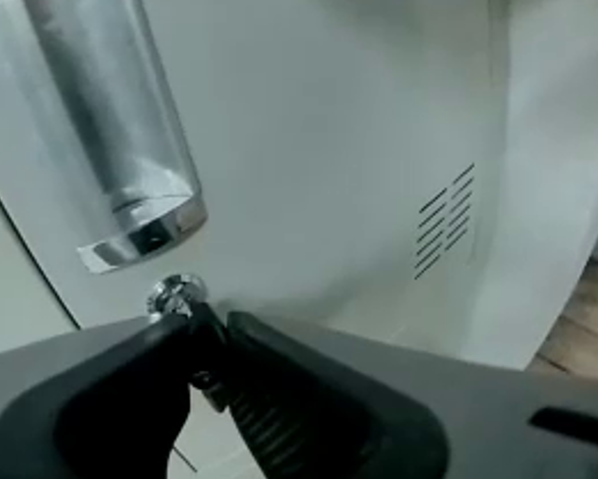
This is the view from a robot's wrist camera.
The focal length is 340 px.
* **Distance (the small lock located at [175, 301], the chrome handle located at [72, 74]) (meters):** 0.092
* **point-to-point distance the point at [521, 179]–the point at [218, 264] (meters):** 0.265
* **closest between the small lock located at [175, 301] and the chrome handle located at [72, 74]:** chrome handle
